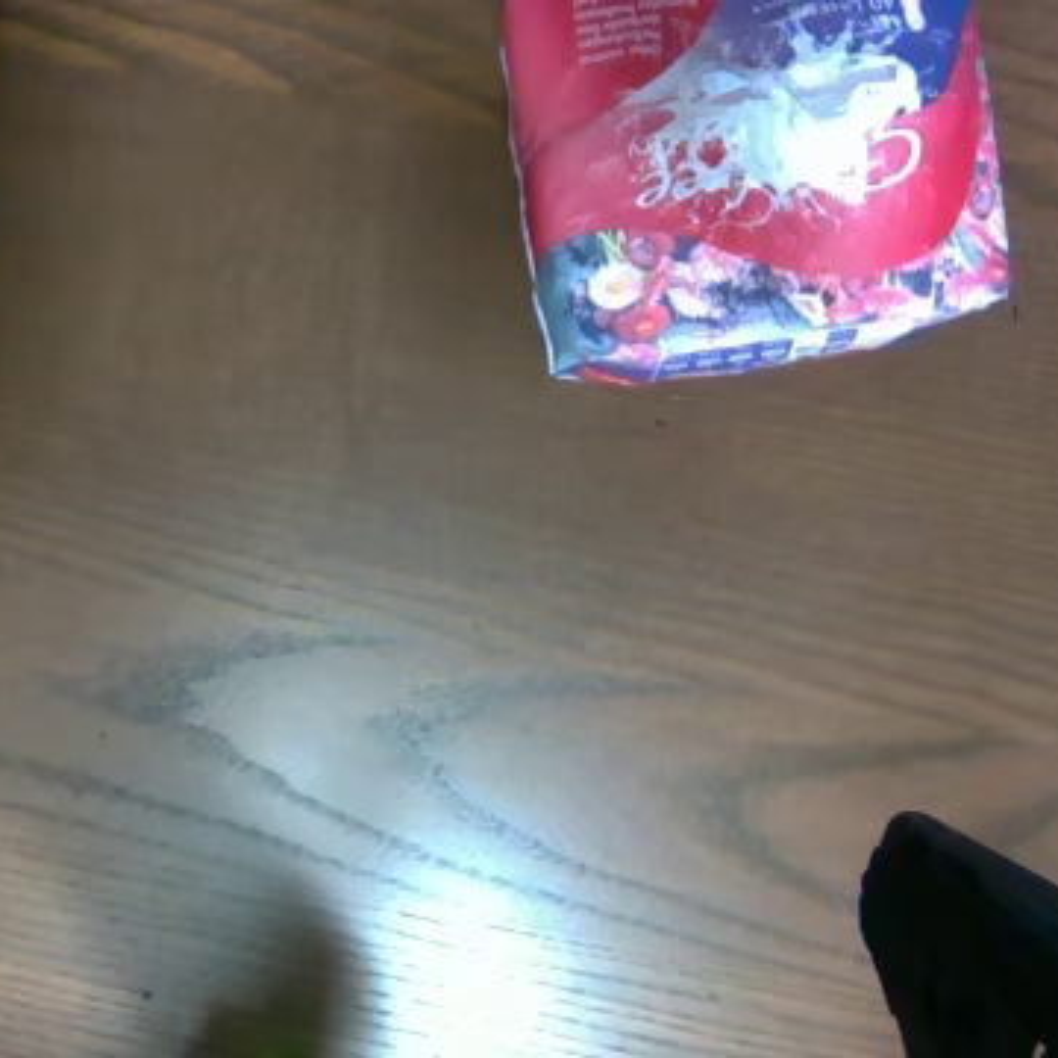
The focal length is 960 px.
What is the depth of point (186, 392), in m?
0.339
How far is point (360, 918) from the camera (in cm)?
34.7
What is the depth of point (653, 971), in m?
0.342
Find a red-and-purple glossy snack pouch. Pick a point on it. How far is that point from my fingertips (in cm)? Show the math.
Where the fingertips would meet: pixel (394, 869), depth ≈ 9.5 cm
Red-and-purple glossy snack pouch: pixel (759, 136), depth ≈ 26.1 cm
Forward = object depth - fingertip depth = 26.1 - 9.5 = 16.6 cm
Right of the fingertips ≈ 9.9 cm
Down from the fingertips ≈ -14.2 cm
Distance = √(forward² + right² + down²) = √(16.6² + 9.9² + (-14.2)²) = 24.0 cm
